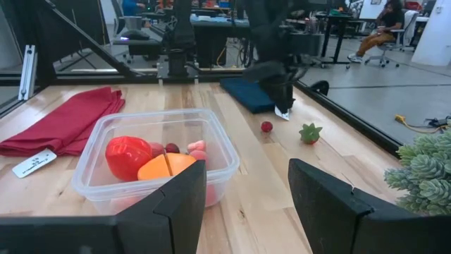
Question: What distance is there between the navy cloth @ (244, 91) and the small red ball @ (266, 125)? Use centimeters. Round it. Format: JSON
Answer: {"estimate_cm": 19}

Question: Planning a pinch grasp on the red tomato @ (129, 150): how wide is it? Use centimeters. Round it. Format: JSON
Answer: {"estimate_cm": 5}

